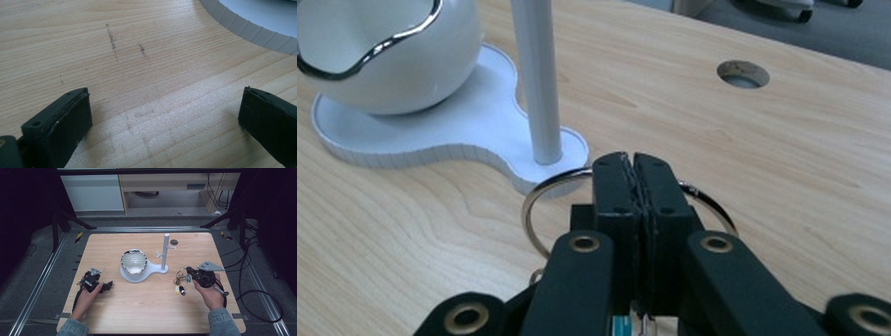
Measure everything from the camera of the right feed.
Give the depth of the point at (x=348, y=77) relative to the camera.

232 mm

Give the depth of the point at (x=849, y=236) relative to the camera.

230 mm

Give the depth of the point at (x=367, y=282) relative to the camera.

212 mm

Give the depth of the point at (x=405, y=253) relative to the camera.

225 mm

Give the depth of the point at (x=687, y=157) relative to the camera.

278 mm

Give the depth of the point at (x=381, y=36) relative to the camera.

313 mm

